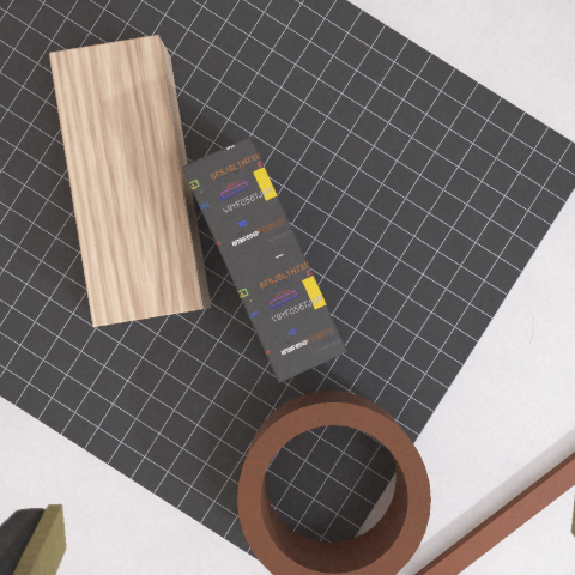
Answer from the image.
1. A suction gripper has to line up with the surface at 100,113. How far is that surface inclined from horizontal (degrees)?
0
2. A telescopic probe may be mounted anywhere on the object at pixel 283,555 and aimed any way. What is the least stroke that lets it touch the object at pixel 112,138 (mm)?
70
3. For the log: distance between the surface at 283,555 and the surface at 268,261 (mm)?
152
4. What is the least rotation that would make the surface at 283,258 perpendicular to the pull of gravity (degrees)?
0
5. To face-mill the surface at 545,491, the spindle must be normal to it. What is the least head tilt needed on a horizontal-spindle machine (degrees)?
89
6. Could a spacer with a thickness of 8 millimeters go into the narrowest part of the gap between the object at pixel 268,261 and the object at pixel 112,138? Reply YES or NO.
NO
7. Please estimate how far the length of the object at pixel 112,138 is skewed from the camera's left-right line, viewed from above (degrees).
81
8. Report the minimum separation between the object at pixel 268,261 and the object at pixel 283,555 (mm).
18
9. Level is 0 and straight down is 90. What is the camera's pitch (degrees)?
89
